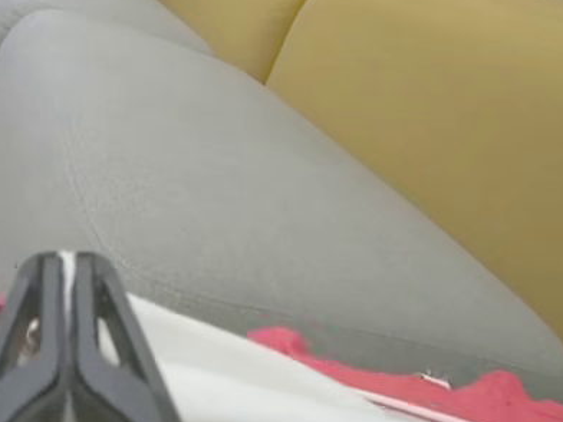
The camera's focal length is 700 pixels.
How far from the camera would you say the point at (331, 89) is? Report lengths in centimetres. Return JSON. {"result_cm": 145}
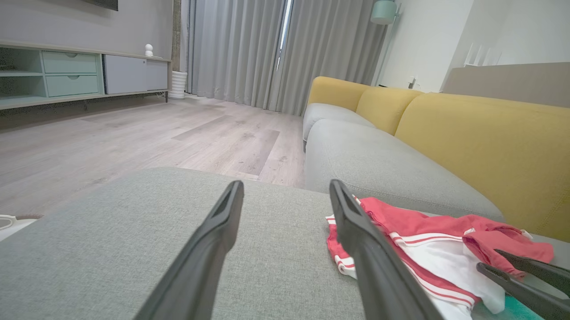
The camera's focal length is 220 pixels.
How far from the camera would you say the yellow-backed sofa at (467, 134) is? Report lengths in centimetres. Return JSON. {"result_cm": 90}
